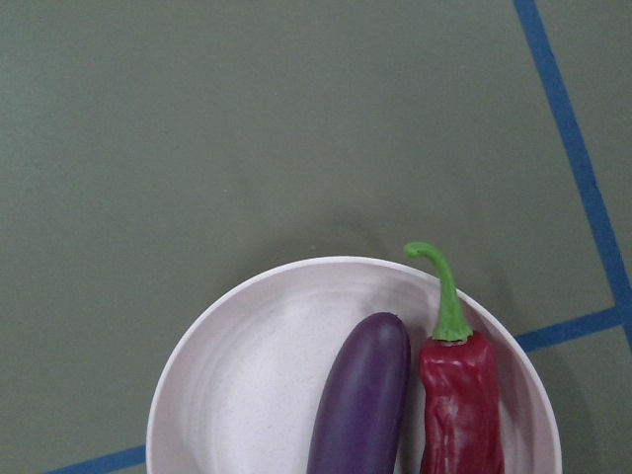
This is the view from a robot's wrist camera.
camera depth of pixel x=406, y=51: 24 centimetres
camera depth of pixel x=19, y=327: 26 centimetres
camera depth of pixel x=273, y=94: 25 centimetres
